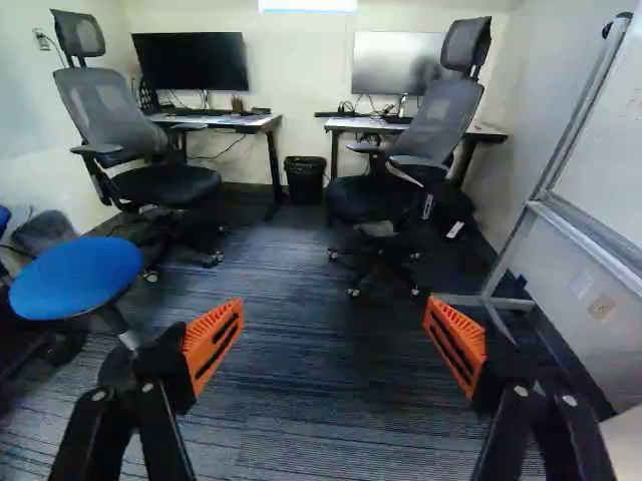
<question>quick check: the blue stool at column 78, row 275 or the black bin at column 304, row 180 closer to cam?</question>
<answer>Closer: the blue stool</answer>
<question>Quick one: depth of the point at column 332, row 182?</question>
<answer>136.3 cm or so.</answer>
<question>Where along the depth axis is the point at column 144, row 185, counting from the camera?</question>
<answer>Its depth is about 126.1 cm.</answer>
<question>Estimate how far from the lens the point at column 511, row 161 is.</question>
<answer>The point at column 511, row 161 sits about 155.1 cm away.</answer>
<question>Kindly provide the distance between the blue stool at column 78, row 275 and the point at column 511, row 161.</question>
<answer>That's roughly 219.8 cm.</answer>
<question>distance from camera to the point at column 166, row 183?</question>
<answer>129.2 cm or so.</answer>
